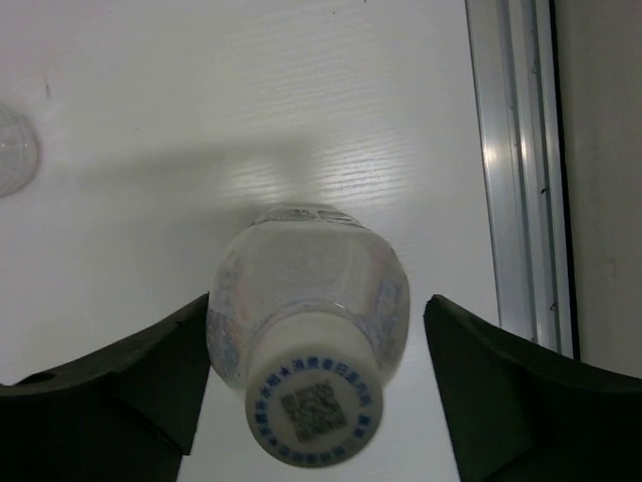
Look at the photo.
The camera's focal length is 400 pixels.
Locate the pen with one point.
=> Not in this picture.
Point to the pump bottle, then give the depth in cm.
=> Not visible.
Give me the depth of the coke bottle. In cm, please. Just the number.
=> No coke bottle visible.
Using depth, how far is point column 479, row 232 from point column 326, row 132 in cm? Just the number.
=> 12.7
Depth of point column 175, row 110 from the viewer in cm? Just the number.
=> 24.8
